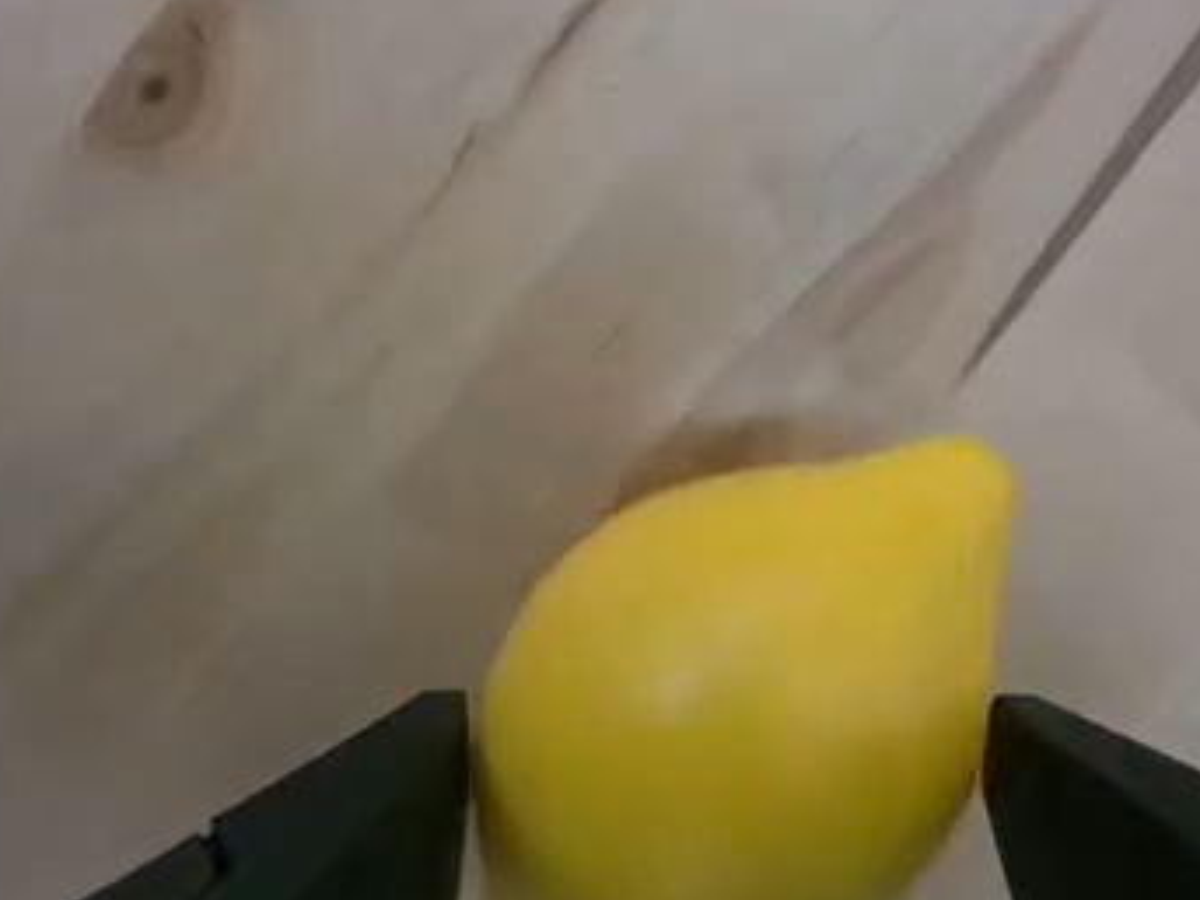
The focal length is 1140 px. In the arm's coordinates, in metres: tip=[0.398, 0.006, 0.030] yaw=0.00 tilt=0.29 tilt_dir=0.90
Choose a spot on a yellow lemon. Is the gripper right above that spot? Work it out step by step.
Yellow lemon: at (746, 691)
Spot straight below the gripper: (734, 740)
Offset right in the picture ≈ -0.002 m
Offset up in the picture ≈ 0.008 m
Picture right, in the arm's axes = (cos(yaw), sin(yaw)) = (cos(0.00), sin(0.00)) = (1.000, 0.000)
Picture up, in the arm's axes = (-sin(yaw), cos(yaw)) = (0.000, 1.000)
Move = offset right * picture right + offset up * picture up = -0.002 * (1.000, 0.000) + 0.008 * (0.000, 1.000) = (-0.002, 0.008) m
Target = tip + move = (0.398, 0.006) + (-0.002, 0.008) = (0.396, 0.014) m
Length of the move = sqrt((-0.002)^2 + 0.008^2) = 0.008 m
Lined up (within 0.02 m)? 0.008 < 0.02, so yes
